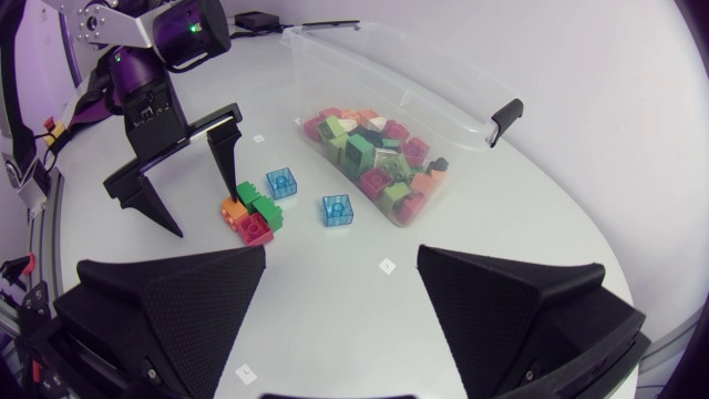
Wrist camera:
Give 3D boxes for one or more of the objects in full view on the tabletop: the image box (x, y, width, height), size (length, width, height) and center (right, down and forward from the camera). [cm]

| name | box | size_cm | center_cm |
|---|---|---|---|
| blue translucent toy brick | [322, 195, 31, 31] | [3.4, 3.3, 2.4] | [-2.2, 1.6, 30.5] |

